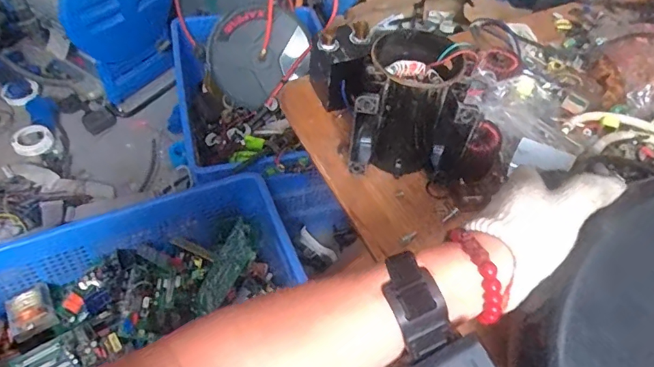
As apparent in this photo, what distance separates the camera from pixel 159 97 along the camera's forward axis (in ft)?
5.07

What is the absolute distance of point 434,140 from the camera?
52.4 cm

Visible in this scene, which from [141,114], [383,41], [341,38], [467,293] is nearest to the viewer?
[467,293]

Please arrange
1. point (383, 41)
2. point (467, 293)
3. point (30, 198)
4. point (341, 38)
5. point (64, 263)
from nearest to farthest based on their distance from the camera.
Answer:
1. point (467, 293)
2. point (383, 41)
3. point (341, 38)
4. point (64, 263)
5. point (30, 198)

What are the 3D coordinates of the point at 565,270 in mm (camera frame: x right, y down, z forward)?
(170, 62, 333)

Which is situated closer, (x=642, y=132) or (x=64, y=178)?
(x=642, y=132)

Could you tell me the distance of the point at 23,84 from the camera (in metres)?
1.45

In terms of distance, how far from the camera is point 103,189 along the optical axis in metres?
1.33

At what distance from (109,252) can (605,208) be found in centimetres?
92.0

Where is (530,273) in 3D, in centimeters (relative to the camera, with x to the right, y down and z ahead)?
(14.4, 6.4, 33.2)

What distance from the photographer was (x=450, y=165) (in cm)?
54.7

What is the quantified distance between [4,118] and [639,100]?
1.62 metres

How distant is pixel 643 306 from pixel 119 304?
2.756 ft

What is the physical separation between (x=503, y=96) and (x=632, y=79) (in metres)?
0.17

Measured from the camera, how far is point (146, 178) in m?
1.38

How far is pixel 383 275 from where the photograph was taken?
0.34 metres

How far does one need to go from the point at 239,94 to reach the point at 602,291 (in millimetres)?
1290

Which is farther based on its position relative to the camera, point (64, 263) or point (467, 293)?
point (64, 263)

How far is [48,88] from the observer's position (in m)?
1.46

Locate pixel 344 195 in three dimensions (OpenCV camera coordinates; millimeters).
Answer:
(21, 14, 554)

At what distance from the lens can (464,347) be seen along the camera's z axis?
31.4cm

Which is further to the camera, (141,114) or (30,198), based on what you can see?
(141,114)

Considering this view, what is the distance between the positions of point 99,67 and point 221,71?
1.198 feet
